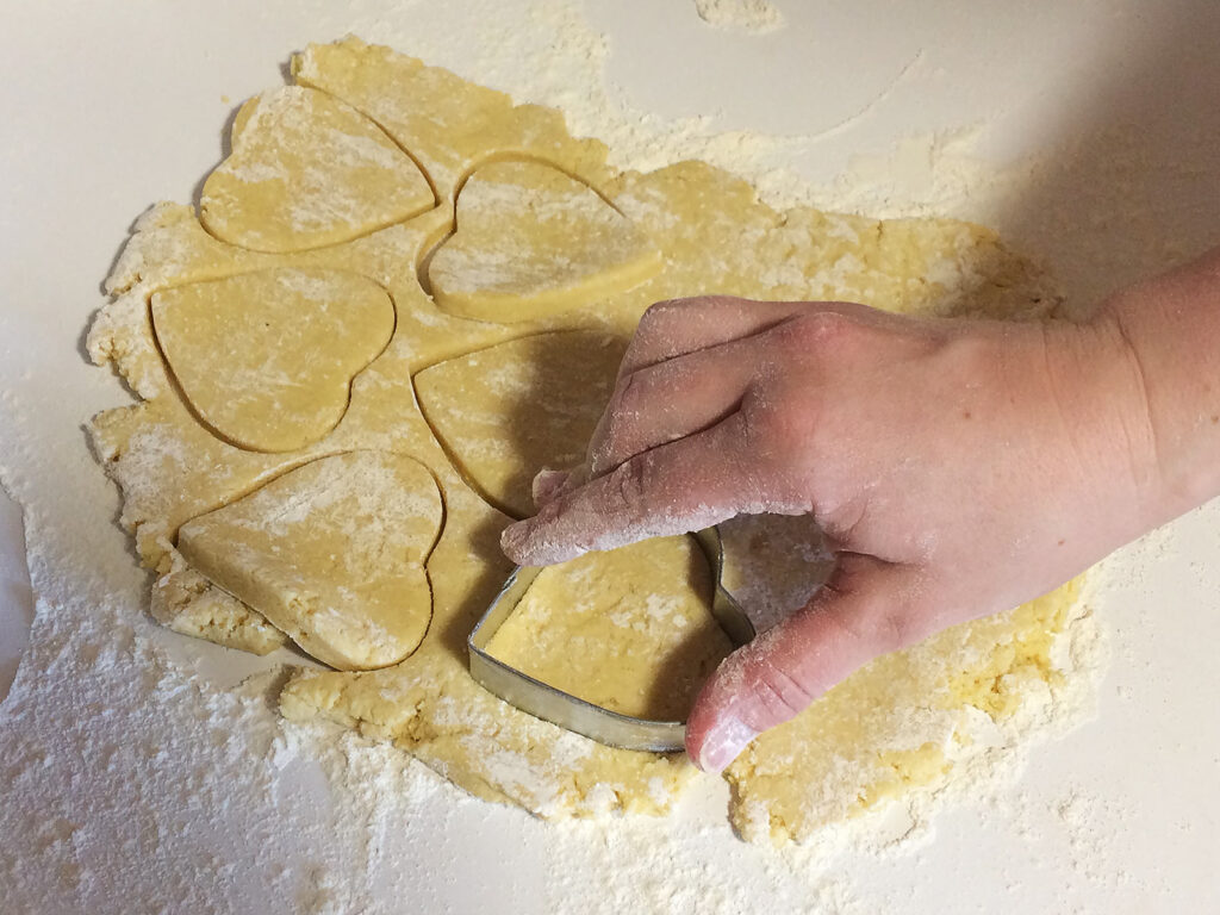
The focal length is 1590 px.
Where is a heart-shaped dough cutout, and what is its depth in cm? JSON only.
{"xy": [329, 554], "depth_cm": 40.8}
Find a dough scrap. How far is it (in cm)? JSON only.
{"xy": [468, 552], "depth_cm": 41.1}
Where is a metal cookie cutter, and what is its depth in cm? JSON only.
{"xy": [580, 708], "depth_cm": 37.8}
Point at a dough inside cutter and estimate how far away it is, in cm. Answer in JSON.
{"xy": [621, 628], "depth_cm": 40.1}
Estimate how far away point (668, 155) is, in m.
0.490
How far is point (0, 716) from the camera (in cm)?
40.5
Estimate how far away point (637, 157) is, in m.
0.488
